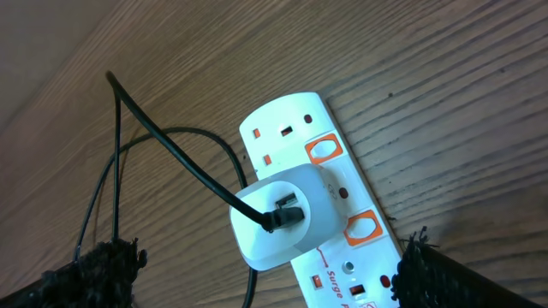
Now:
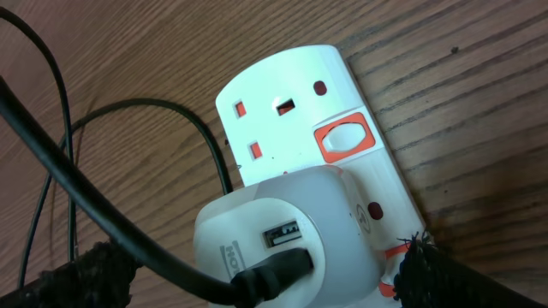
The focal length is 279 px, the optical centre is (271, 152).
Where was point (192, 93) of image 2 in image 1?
[218, 123]
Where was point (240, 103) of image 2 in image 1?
[256, 129]
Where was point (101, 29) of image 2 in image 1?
[145, 76]
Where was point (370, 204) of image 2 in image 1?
[340, 189]
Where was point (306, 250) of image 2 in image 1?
[300, 208]
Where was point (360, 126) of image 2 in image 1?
[333, 141]
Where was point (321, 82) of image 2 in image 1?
[309, 115]
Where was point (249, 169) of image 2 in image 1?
[263, 172]
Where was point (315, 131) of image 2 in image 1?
[305, 145]
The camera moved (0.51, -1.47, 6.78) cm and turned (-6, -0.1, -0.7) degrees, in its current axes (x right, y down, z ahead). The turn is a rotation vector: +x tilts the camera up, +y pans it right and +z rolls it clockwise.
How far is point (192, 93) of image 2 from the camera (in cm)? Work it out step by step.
In image 1: (218, 123)
Lens distortion: small
Without the rotation = (218, 123) rotated by (6, 0.1, 0.7) degrees = (218, 92)
Parallax in x = 218 - 192 = 26 px
Pixels from centre = 218 - 271 = -53 px
Depth = (focal length * move right - pixels from centre * move ahead) / parallax = (279 * 0.51 - (-53) * 6.78) / 26 = (142.29 - (-359.34)) / 26 = 501.63 / 26 = 19.3 cm
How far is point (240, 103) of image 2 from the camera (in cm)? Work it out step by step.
In image 1: (256, 129)
Lens distortion: small
Without the rotation = (256, 129) rotated by (6, 0.1, 0.7) degrees = (257, 99)
Parallax in x = 257 - 240 = 17 px
Pixels from centre = 257 - 271 = -14 px
Depth = (focal length * move right - pixels from centre * move ahead) / parallax = (279 * 0.51 - (-14) * 6.78) / 17 = (142.29 - (-94.92)) / 17 = 237.21 / 17 = 14.0 cm
